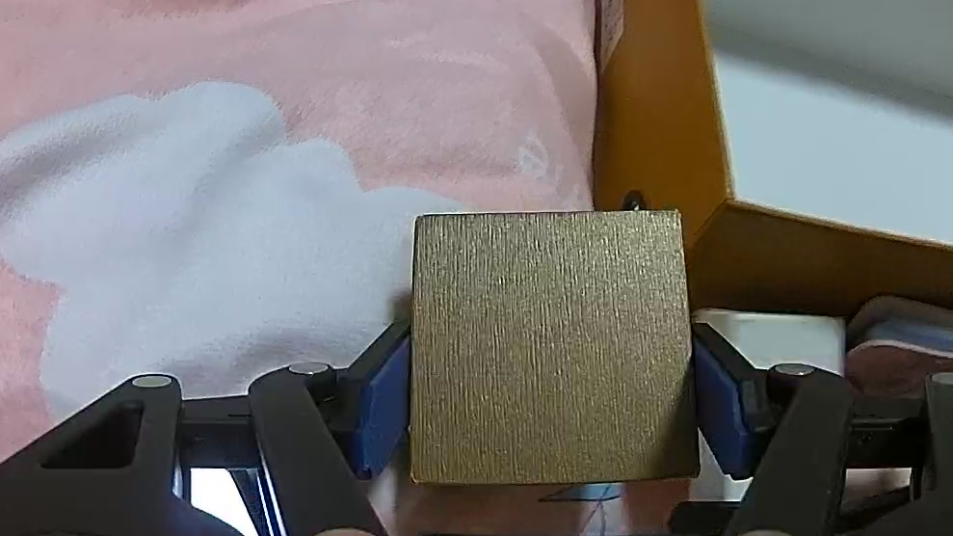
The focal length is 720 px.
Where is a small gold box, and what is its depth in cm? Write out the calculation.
Pixel: (549, 346)
Edges: (549, 213), (554, 484)
Apparent span = √((554 - 549)² + (484 - 213)²) = 271 px
Real span ≈ 5.2 cm
Depth = focal length · real span / apparent span = 720 · 5.2 / 271 = 13.8 cm
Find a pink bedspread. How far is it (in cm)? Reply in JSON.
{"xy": [169, 25], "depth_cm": 21.9}
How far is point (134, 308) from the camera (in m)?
0.129
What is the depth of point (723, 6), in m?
0.391
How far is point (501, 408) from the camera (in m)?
0.127
